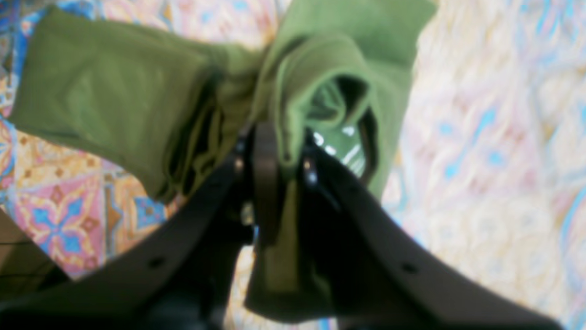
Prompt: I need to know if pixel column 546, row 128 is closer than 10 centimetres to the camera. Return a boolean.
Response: False

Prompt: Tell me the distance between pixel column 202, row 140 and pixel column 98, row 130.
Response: 9.0 centimetres

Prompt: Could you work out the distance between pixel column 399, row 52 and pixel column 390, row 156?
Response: 8.1 centimetres

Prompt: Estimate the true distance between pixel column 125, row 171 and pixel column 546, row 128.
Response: 34.6 centimetres

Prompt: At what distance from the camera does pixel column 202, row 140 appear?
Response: 21.6 centimetres

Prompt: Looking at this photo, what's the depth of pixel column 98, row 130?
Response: 22.5 centimetres

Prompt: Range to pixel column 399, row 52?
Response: 22.5 centimetres

